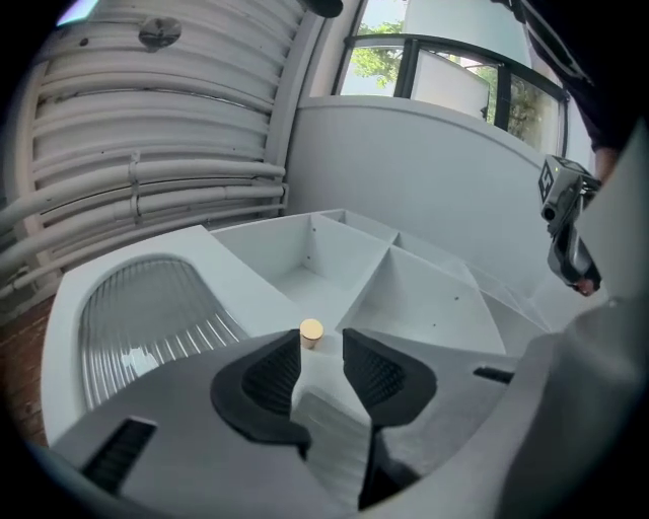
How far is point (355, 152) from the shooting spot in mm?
950

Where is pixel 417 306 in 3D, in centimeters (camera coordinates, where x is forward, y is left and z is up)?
(46.4, -31.6, -16.6)

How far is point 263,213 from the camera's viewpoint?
1.277 metres

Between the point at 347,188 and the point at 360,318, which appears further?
the point at 347,188

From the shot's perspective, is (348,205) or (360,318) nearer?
(360,318)

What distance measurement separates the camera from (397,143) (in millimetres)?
795

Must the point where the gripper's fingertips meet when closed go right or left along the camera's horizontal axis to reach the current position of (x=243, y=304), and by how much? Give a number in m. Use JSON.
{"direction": "left", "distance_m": 0.090}

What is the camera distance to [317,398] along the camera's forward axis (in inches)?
3.63

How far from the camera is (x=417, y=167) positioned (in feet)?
2.574

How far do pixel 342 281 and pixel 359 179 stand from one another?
781 millimetres

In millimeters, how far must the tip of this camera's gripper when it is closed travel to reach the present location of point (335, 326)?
65

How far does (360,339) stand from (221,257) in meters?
0.209

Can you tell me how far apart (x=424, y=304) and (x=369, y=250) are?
26.2cm

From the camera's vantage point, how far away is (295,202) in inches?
53.38

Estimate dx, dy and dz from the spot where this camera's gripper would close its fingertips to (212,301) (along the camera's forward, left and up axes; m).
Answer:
(0.032, 0.130, 0.006)

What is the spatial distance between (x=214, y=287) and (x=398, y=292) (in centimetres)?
51.1

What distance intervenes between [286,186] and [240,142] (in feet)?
1.864

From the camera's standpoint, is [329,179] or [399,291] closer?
[399,291]

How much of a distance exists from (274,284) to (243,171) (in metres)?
0.761

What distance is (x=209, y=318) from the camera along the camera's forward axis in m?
0.130

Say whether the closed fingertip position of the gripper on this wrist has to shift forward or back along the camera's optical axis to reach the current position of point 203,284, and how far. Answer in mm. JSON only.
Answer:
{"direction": "forward", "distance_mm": 44}

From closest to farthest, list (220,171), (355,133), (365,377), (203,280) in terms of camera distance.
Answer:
1. (365,377)
2. (203,280)
3. (220,171)
4. (355,133)

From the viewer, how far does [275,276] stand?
1.825 feet

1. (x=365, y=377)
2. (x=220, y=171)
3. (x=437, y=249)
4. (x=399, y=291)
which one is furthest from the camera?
(x=220, y=171)

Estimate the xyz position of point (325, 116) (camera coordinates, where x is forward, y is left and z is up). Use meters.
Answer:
(0.961, -0.004, 1.132)

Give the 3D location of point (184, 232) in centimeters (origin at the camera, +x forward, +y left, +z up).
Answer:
(23.0, 26.7, 4.9)

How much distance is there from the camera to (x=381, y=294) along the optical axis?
1.701 feet
